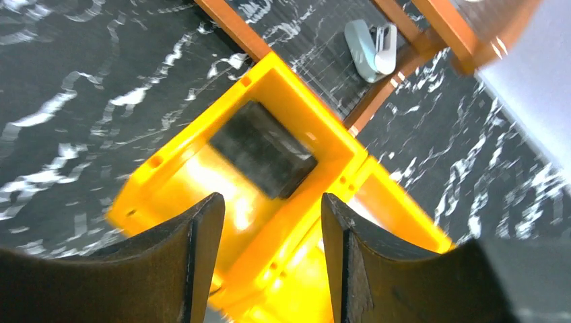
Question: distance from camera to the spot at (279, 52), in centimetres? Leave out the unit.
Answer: 31.9

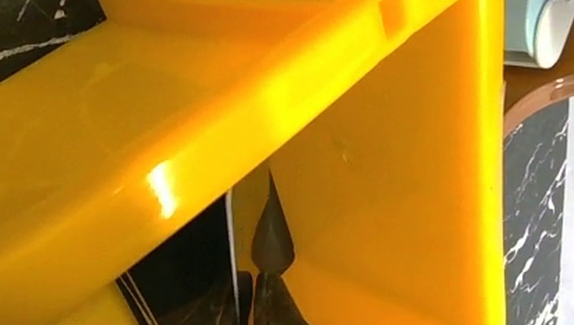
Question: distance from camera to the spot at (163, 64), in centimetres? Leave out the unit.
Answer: 11.0

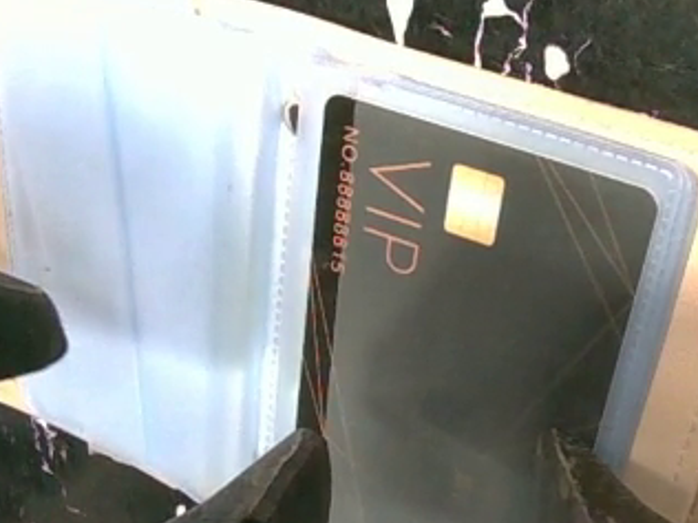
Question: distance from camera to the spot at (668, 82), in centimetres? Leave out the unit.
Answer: 12.8

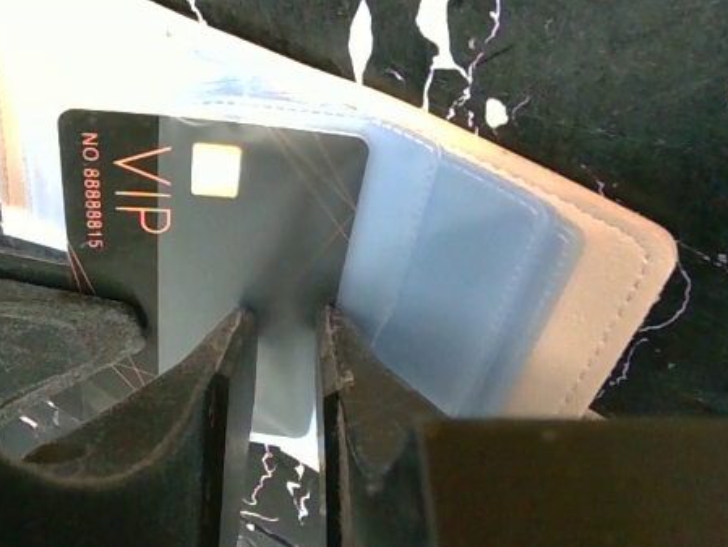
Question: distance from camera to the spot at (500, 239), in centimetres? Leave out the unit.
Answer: 12.1

